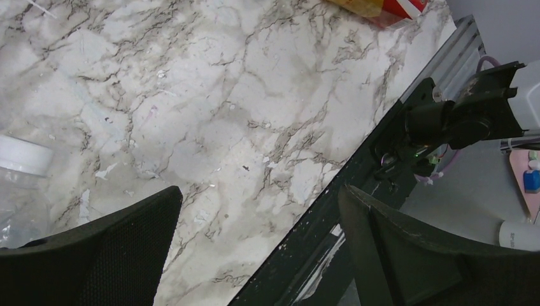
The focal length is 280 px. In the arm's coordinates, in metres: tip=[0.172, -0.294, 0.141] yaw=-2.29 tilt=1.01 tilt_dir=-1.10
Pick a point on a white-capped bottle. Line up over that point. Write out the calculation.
White-capped bottle: at (20, 162)
Where the gripper would land: (191, 179)
Offset right in the picture ≈ -0.115 m
Offset up in the picture ≈ 0.015 m
Picture right, in the arm's axes = (cos(yaw), sin(yaw)) = (cos(-2.29), sin(-2.29)) = (-0.659, -0.752)
Picture up, in the arm's axes = (-sin(yaw), cos(yaw)) = (0.752, -0.659)
Move = offset right * picture right + offset up * picture up = -0.115 * (-0.659, -0.752) + 0.015 * (0.752, -0.659) = (0.087, 0.077) m
New position = tip + move = (0.172, -0.294) + (0.087, 0.077) = (0.259, -0.217) m
Distance to move = sqrt(0.087^2 + 0.077^2) = 0.116 m
Lined up before the move (within 0.02 m)? 0.116 >= 0.02, so no
